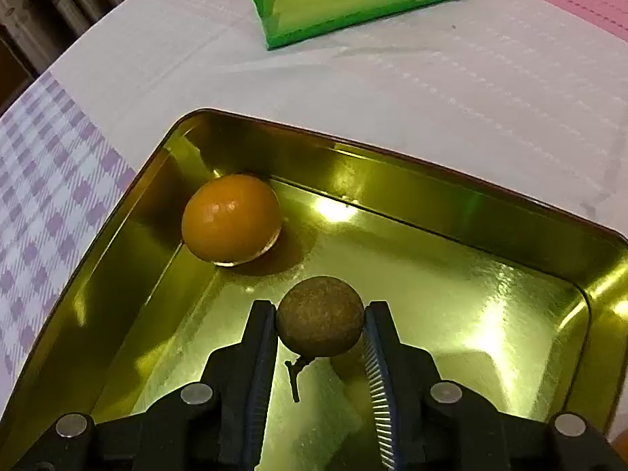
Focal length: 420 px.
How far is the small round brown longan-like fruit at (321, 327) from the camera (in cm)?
11.8
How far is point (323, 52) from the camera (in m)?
0.233
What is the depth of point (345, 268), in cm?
16.5
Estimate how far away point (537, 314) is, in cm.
13.8
